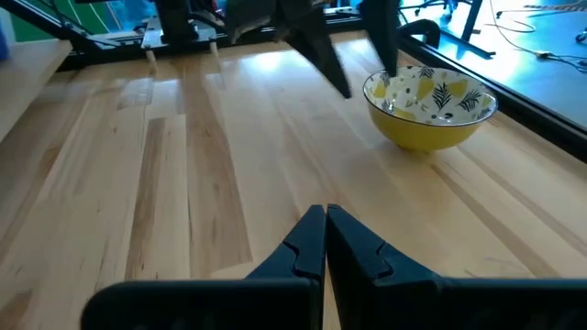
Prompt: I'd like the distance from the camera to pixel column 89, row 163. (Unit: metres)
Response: About 0.302 metres from the camera.

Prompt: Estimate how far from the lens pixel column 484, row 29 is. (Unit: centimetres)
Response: About 315.7 centimetres from the camera.

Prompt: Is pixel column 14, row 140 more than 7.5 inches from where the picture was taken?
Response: Yes

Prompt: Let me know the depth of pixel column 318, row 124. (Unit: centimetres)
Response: It's roughly 34.6 centimetres from the lens.

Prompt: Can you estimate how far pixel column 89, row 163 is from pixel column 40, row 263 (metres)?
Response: Roughly 0.116 metres in a straight line.

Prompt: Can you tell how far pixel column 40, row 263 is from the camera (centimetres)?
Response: Roughly 21.6 centimetres from the viewpoint.

